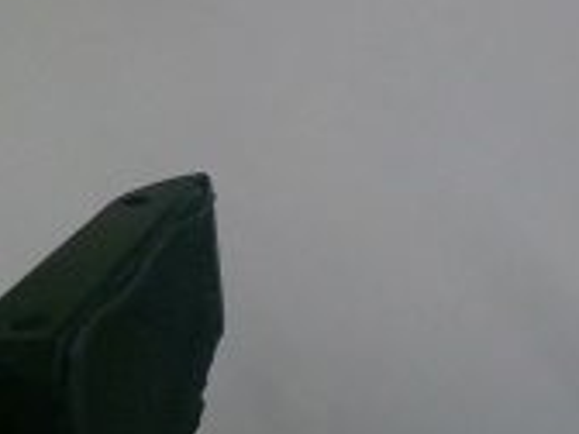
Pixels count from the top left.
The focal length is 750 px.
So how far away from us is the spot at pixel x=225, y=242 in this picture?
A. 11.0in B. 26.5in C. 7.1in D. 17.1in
C
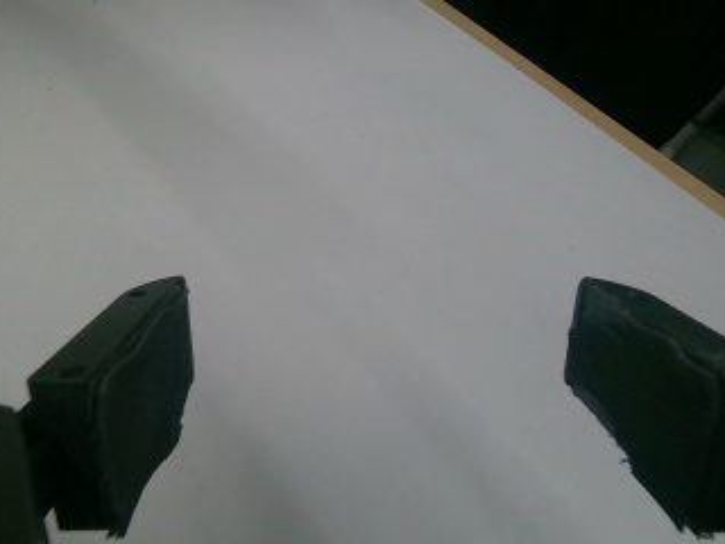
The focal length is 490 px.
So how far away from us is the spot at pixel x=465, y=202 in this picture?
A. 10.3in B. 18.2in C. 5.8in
A
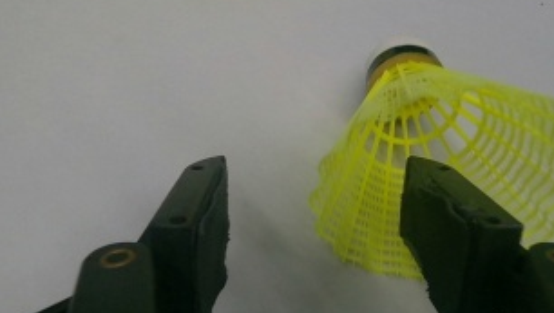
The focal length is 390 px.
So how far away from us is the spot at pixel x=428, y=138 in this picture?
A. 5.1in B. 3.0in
A
